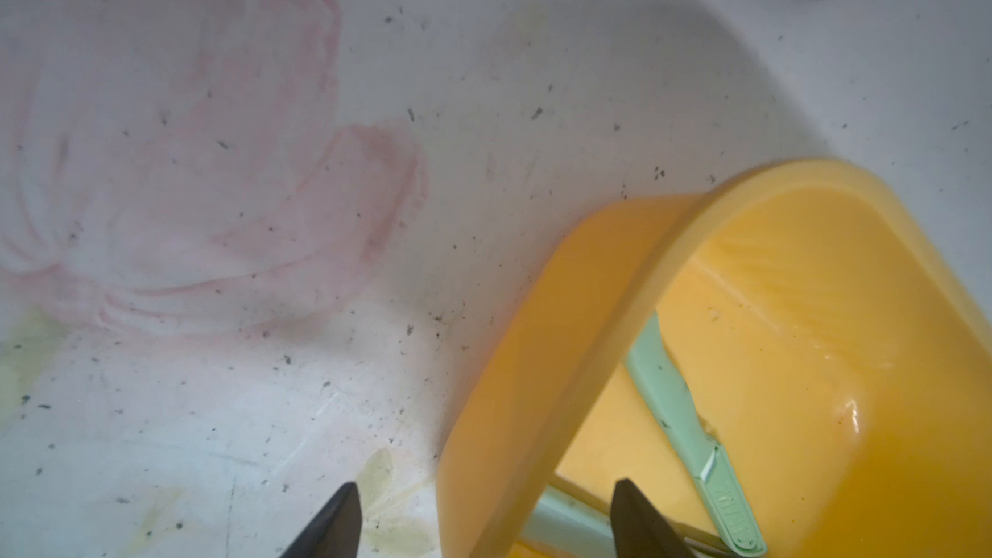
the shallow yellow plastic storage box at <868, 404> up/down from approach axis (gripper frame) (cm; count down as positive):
5.4
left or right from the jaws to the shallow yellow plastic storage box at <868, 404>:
right
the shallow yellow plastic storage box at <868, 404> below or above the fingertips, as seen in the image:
above
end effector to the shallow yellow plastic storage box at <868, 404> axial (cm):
9.1
